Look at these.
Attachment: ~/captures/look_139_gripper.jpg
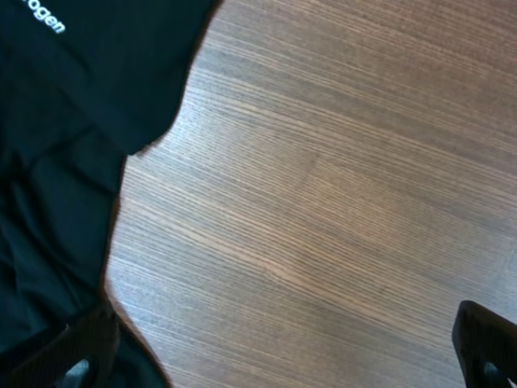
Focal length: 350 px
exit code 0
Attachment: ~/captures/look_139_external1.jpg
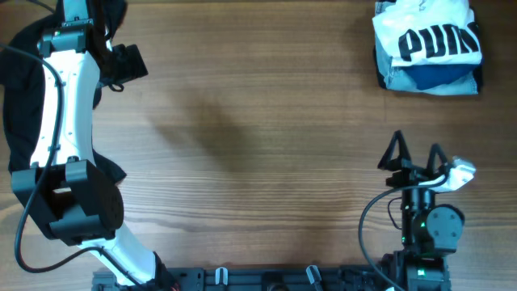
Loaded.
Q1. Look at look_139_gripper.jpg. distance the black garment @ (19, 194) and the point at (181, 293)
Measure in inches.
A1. 5.3

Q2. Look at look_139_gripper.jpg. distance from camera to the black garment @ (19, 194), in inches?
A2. 10.3

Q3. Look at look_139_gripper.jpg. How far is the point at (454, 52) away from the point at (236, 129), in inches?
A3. 6.5

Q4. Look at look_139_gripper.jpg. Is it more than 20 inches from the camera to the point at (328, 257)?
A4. no

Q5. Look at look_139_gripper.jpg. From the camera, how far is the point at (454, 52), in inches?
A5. 9.3

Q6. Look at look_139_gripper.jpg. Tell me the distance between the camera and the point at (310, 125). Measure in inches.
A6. 9.9

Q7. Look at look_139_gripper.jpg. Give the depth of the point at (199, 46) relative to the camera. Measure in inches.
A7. 10.0

